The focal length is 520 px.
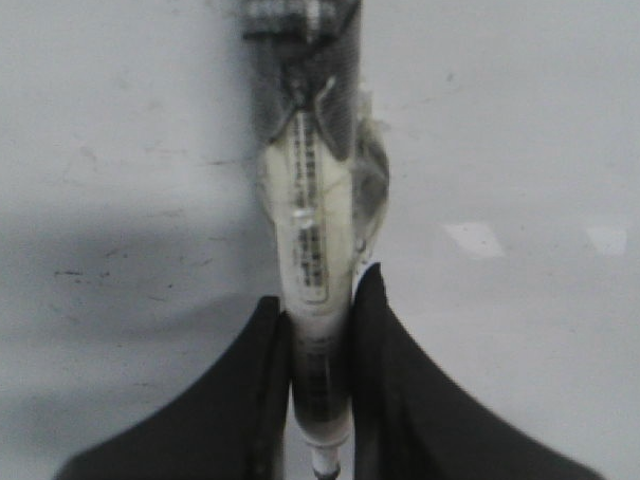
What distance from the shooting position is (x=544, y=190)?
0.411ft

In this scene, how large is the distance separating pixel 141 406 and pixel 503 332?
11.7cm

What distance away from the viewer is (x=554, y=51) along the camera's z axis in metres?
0.107

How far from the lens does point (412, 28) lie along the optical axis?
10.6 centimetres

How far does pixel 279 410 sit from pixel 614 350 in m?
0.108

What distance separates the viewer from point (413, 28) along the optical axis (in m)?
0.106

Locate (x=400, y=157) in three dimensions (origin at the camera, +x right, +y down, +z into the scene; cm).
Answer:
(1.9, -2.0, 12.2)

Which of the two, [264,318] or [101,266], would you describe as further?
[101,266]

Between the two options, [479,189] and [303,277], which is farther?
[479,189]

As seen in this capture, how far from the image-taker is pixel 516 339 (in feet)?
0.498

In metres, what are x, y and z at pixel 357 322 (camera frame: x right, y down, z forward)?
(0.008, 0.017, 0.109)

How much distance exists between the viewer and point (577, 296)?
0.467 ft

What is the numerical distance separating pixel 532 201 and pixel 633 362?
6.6 cm

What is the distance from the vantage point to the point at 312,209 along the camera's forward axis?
99 mm

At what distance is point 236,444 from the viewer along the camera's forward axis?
0.065 meters

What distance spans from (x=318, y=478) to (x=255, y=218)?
0.066 m

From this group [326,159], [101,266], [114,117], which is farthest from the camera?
[101,266]
